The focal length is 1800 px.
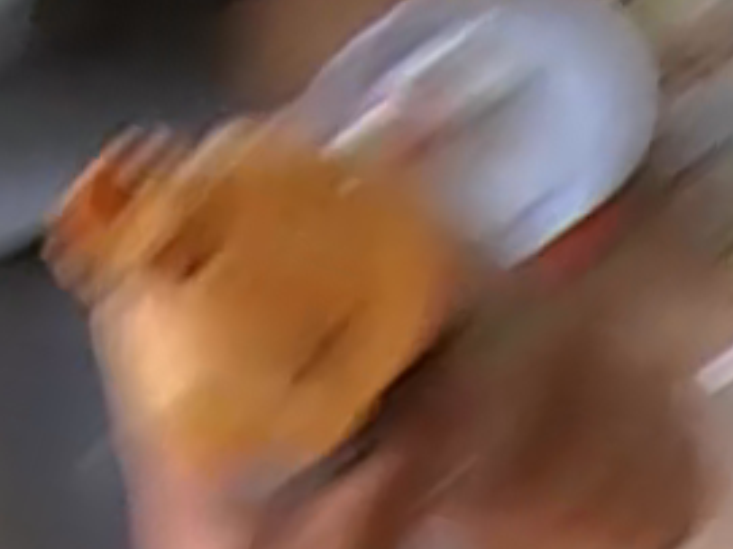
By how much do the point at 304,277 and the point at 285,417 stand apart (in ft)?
0.129

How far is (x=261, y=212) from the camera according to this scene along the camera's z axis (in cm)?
41.2

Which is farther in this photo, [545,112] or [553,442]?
[545,112]

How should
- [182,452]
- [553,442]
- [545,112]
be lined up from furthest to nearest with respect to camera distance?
[545,112] > [553,442] > [182,452]

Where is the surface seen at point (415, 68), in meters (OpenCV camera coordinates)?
(0.021, -0.088, 0.763)

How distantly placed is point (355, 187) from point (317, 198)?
13 mm

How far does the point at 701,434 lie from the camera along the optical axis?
0.742 meters

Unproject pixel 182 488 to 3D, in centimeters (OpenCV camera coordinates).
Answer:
(-4.6, 5.4, 45.9)

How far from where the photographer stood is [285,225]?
1.365 ft

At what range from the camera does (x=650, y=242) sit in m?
0.812

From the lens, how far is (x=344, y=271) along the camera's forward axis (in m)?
0.430

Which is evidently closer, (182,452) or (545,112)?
(182,452)

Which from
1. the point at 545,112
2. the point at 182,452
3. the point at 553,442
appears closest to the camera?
the point at 182,452

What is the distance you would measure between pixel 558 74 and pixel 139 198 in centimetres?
39.1

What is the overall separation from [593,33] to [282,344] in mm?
391

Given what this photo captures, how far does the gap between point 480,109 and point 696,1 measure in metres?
0.158

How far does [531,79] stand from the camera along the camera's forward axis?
771 mm

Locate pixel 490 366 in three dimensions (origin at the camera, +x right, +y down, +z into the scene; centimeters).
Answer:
(3.4, 2.5, 49.1)

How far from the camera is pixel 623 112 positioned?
778 mm

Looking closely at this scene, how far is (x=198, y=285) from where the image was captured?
0.417 meters

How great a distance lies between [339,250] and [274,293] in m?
0.019

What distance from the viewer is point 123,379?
45.1 centimetres
